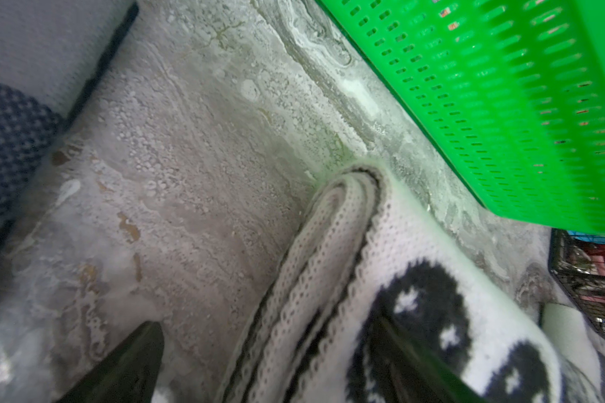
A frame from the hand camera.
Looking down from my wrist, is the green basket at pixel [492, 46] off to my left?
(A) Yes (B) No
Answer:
(B)
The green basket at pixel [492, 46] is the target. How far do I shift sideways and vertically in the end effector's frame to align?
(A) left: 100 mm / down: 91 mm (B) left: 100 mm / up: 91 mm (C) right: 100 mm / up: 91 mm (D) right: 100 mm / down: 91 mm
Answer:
(C)
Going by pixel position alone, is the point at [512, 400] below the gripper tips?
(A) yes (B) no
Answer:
(A)
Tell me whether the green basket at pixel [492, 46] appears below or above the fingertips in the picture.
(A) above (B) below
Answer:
(A)
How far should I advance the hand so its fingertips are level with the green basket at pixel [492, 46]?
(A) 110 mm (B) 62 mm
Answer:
(B)
